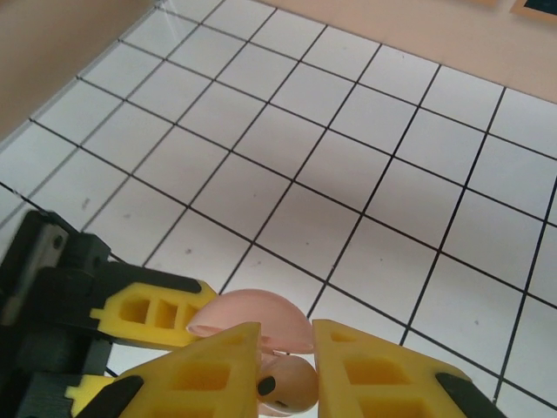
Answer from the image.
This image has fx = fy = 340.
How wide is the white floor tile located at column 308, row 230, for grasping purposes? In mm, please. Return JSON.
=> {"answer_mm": 94}
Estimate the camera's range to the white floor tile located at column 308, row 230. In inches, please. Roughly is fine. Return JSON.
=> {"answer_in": 17}
